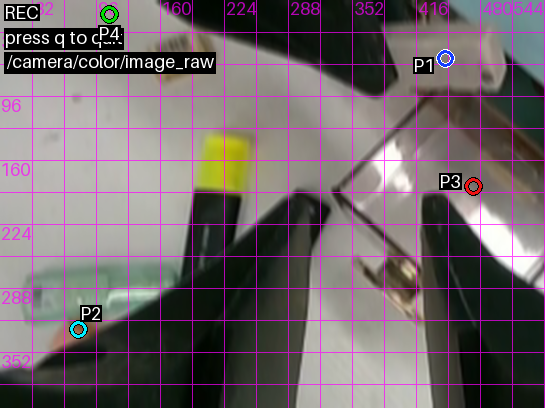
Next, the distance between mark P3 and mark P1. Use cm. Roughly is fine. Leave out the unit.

19

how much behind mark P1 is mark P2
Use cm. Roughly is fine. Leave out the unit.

20

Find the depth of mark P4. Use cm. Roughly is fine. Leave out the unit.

48

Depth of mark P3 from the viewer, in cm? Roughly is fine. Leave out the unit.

42

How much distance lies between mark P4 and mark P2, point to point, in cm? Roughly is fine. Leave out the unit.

19

